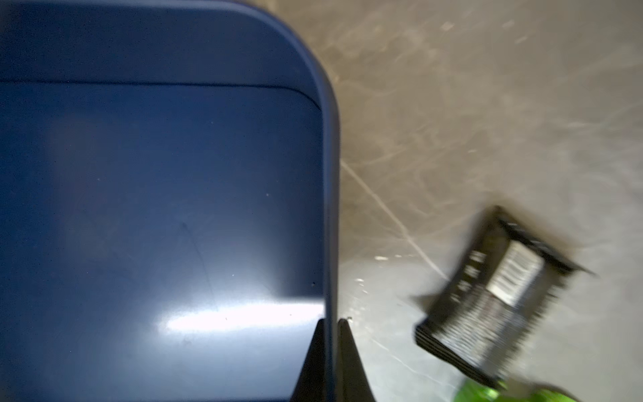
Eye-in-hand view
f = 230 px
Input: xyz of the black packet relative to the camera, in mm, axes x right, y down, z forward.
Output: [92, 33, 111]
